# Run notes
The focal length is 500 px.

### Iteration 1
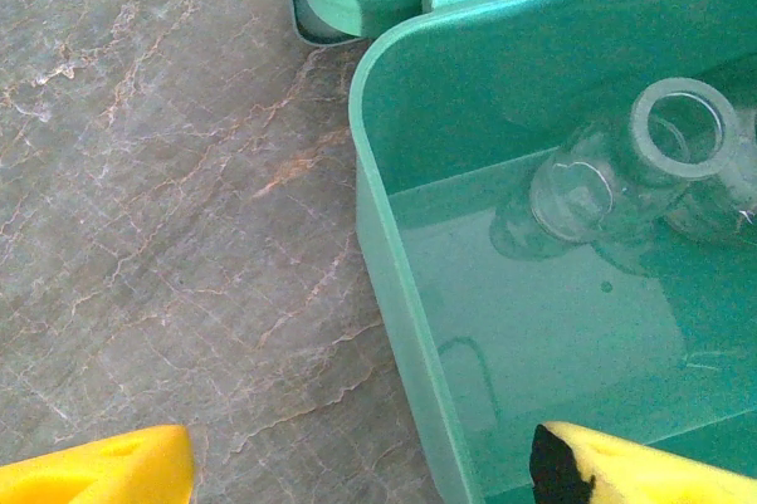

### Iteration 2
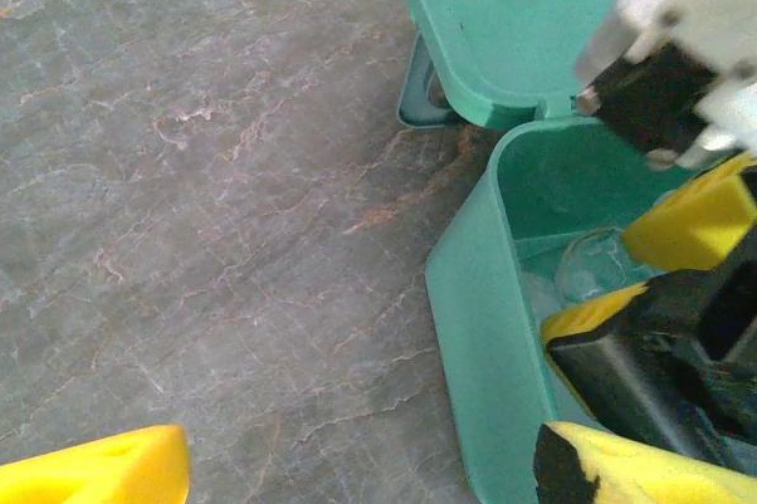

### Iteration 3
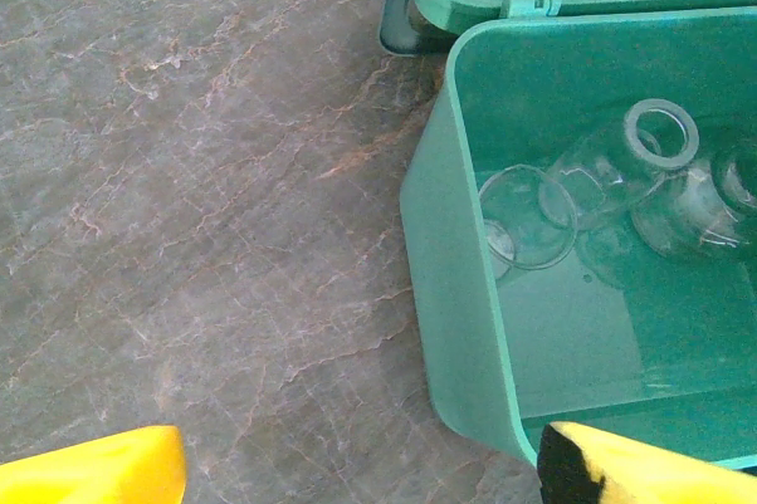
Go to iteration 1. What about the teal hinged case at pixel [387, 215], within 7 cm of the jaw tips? Yes
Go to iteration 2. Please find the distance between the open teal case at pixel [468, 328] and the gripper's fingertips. 13.0 cm
